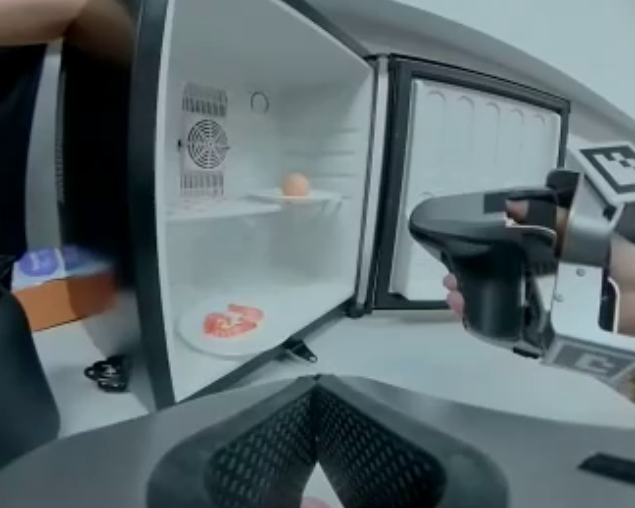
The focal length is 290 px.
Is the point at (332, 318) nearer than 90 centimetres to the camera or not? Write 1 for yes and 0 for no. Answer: 1
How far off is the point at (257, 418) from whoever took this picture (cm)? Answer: ~8.0 centimetres
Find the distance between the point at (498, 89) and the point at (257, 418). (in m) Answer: ~0.623 metres
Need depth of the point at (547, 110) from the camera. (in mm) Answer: ~475 millimetres
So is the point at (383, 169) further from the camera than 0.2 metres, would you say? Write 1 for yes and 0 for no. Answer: 1
